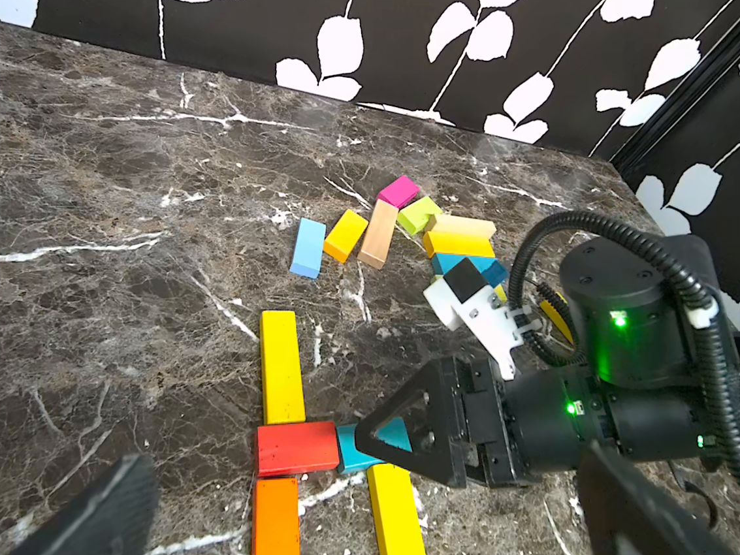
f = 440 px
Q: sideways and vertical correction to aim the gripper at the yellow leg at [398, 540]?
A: right by 1.0 in, then down by 9.4 in
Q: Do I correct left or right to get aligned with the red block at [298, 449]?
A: left
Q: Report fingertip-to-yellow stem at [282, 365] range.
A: 10.9 in
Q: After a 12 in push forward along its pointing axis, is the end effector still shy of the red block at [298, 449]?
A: no
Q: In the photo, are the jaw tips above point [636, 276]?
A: no
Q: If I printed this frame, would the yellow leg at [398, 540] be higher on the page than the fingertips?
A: no
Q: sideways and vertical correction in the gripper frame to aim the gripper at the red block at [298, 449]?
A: left by 1.8 in, then down by 7.8 in
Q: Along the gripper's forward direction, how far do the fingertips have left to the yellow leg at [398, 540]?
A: 4.6 in
